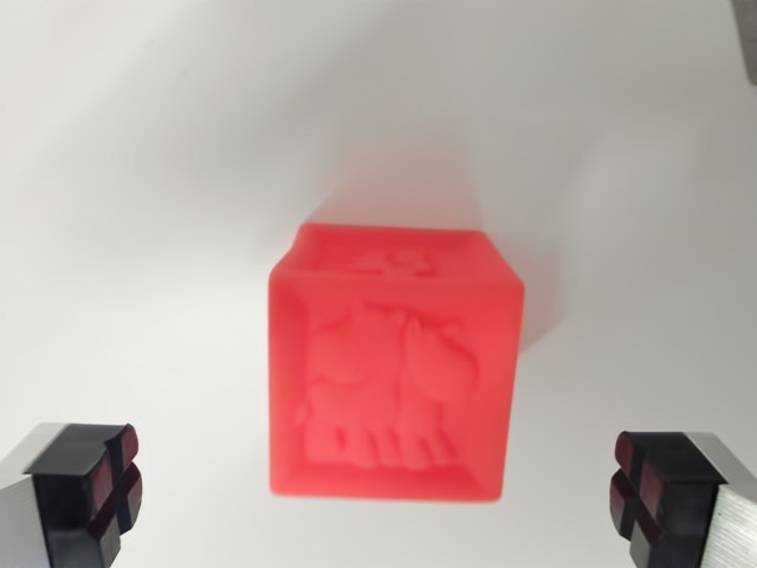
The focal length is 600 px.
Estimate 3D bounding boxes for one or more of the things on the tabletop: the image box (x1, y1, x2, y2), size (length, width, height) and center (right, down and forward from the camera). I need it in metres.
1. red rubber block: [270, 224, 524, 501], [0.054, 0.054, 0.054], [0.003, 0.016, 0.157] m

